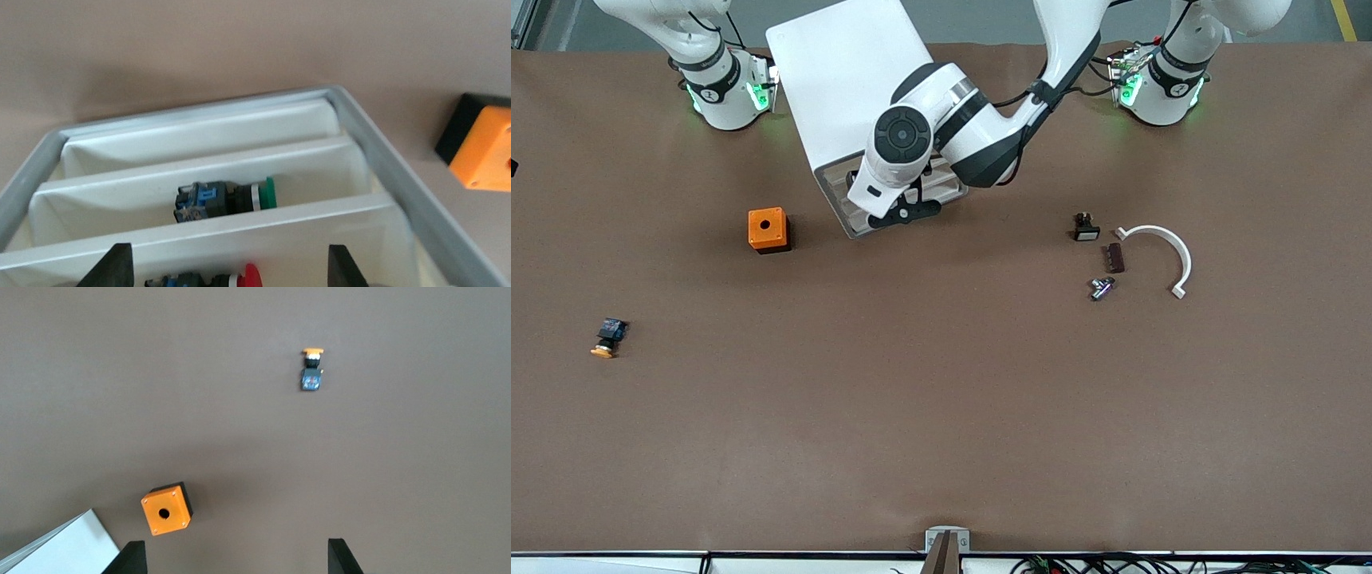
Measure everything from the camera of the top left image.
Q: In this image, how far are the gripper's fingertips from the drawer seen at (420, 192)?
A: ~0.120 metres
